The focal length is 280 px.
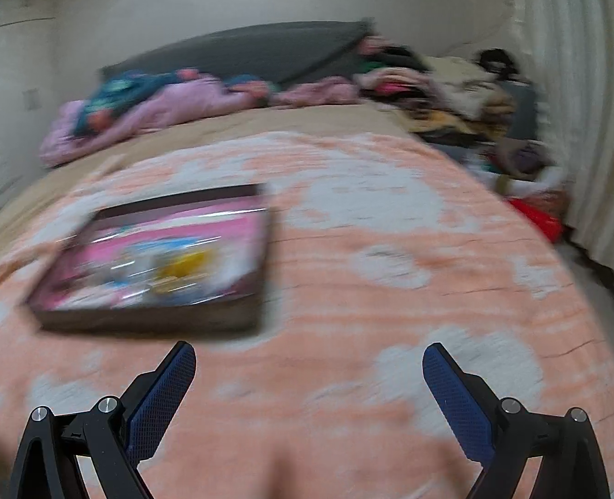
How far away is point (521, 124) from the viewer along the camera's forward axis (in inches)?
46.55

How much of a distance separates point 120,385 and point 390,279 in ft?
0.86

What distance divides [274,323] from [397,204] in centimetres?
25.2

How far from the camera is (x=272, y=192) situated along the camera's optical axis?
436mm

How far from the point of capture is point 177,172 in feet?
1.89

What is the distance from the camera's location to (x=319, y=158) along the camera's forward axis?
57.4cm

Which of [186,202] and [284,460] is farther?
[186,202]

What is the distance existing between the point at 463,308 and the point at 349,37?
205.6 centimetres

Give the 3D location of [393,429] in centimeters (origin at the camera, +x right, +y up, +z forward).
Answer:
(5.5, -11.3, 14.6)

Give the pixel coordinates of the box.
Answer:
(160, 264)

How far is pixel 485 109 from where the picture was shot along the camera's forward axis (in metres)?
1.20

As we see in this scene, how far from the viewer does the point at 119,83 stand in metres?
1.14

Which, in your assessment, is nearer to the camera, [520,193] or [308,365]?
[308,365]

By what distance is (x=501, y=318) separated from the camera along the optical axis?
204 millimetres

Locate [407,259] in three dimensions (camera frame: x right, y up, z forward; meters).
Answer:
(0.104, -0.009, 0.280)

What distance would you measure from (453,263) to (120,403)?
0.969 feet

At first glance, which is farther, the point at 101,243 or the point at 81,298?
the point at 101,243

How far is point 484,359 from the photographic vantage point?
6.97 inches
